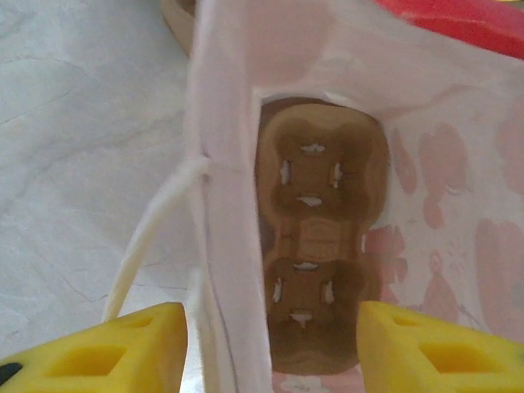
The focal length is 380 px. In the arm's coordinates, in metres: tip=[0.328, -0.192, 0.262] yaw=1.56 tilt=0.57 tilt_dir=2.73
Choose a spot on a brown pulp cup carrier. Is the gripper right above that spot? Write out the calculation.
Brown pulp cup carrier: pixel (317, 235)
Spot straight below the gripper: (201, 238)
Gap right in the image ≈ 0.085 m
Gap up in the image ≈ 0.004 m
Image right, in the arm's axes = (cos(yaw), sin(yaw)) = (cos(1.56), sin(1.56)) = (0.011, 1.000)
Image up, in the arm's axes = (-sin(yaw), cos(yaw)) = (-1.000, 0.011)
Move = gap right × image right + gap up × image up = 0.085 × (0.011, 1.000) + 0.004 × (-1.000, 0.011) = (-0.003, 0.085) m
New position = tip + move = (0.328, -0.192) + (-0.003, 0.085) = (0.325, -0.107) m
Length of the move = √((-0.003)² + 0.085²) = 0.085 m
Lined up (within 0.02 m)? 0.085 ≥ 0.02, so no
